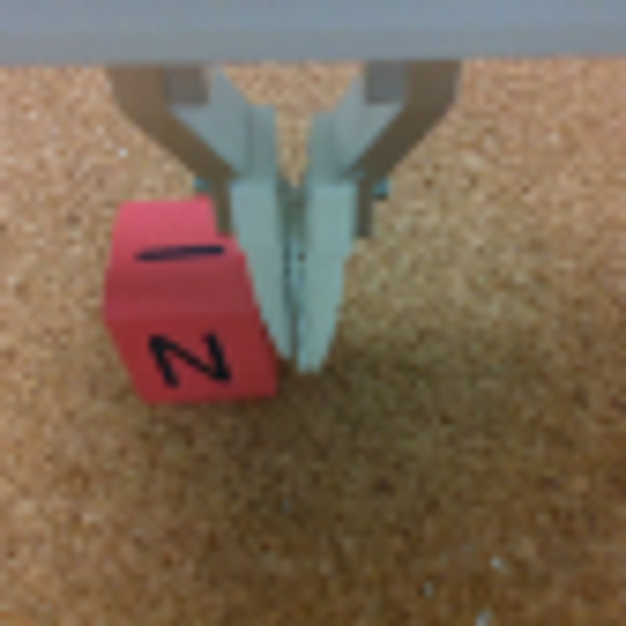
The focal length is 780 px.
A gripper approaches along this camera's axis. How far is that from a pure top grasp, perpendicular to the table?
About 37 degrees

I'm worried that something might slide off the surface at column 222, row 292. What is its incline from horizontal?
About 30 degrees

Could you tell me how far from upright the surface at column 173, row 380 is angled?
About 2 degrees

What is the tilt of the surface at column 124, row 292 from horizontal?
About 8 degrees

